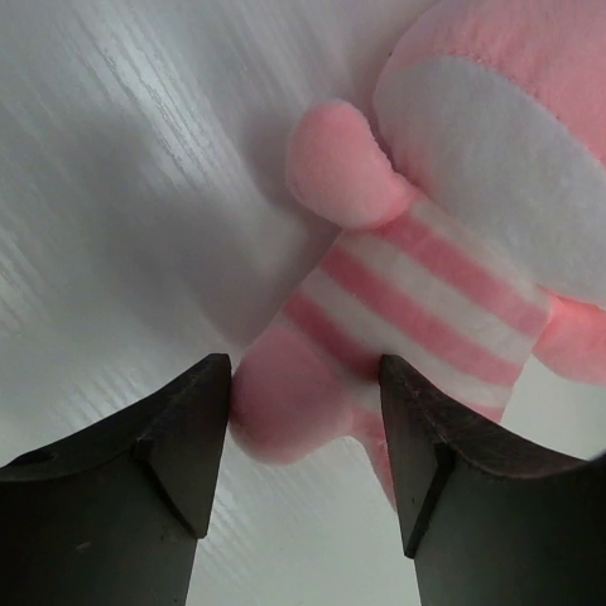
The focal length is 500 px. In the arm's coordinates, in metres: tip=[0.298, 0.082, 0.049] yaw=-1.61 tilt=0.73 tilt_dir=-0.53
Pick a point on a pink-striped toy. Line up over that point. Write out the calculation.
Pink-striped toy: at (549, 188)
Spot straight below the gripper: (304, 363)
Gap right in the picture ≈ 0.050 m
Gap up in the picture ≈ 0.052 m
Picture right, in the arm's axes = (cos(yaw), sin(yaw)) = (cos(-1.61), sin(-1.61)) = (-0.039, -0.999)
Picture up, in the arm's axes = (-sin(yaw), cos(yaw)) = (0.999, -0.039)
Move = gap right · picture right + gap up · picture up = 0.050 · (-0.039, -0.999) + 0.052 · (0.999, -0.039) = (0.050, -0.052) m
New position = tip + move = (0.298, 0.082) + (0.050, -0.052) = (0.348, 0.030) m
Length of the move = √(0.050² + (-0.052)²) = 0.072 m
Lined up before the move (within 0.02 m)? 0.072 ≥ 0.02, so no
